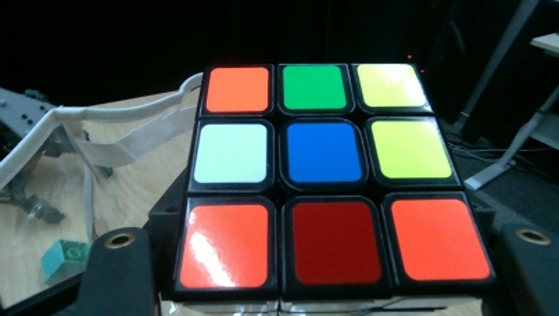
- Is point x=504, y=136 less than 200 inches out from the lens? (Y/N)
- Y
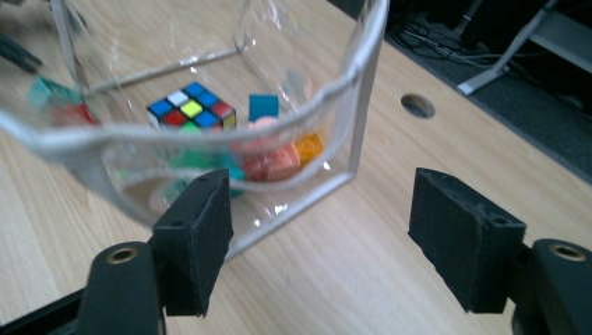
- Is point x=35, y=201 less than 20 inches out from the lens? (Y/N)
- Y
